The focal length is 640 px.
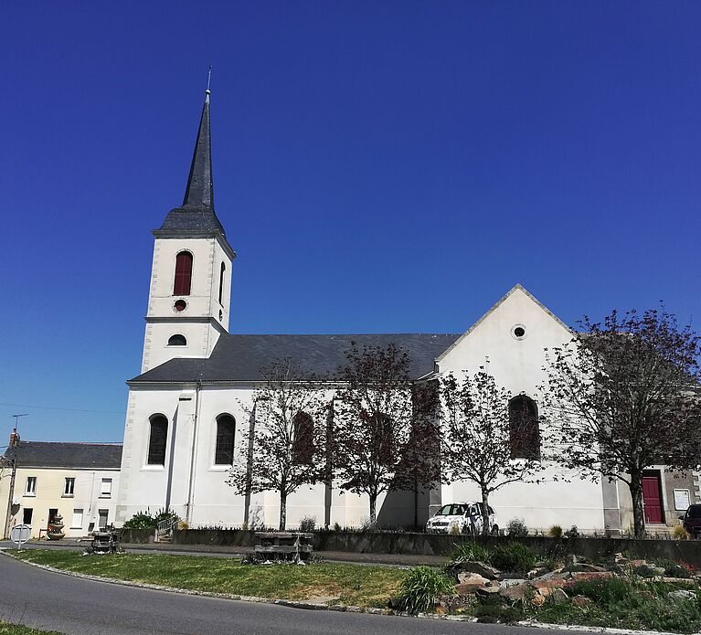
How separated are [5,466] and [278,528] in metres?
30.3

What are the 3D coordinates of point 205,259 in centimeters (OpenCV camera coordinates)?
(-923, -366, 4044)

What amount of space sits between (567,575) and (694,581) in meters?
2.34

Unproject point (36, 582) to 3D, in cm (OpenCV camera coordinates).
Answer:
(-797, 672, 1614)

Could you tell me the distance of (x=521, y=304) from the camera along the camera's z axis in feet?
96.9

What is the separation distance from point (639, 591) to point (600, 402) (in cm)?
1319

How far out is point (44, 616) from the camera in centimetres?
1105

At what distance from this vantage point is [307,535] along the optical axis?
18.4 m

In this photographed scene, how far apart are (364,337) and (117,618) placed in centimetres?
2940

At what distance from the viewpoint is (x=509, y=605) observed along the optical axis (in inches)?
442

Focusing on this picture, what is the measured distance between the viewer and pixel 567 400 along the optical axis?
27062 millimetres

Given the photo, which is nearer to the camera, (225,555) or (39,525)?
(225,555)

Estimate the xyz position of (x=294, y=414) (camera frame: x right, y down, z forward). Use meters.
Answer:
(-2.93, 5.09, 33.44)

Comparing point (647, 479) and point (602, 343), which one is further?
point (647, 479)

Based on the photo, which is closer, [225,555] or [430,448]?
[225,555]

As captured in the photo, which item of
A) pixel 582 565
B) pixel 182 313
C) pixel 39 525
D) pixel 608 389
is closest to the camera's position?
pixel 582 565

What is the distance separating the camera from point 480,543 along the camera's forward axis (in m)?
19.2

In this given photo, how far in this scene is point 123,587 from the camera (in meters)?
15.1

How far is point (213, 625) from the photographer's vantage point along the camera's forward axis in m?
10.2

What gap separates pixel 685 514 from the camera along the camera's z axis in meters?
28.7

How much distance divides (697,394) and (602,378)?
12.8 feet

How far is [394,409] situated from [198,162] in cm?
2459

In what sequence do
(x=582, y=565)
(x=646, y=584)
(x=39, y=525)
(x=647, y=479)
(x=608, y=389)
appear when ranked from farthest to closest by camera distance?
(x=39, y=525) → (x=647, y=479) → (x=608, y=389) → (x=582, y=565) → (x=646, y=584)
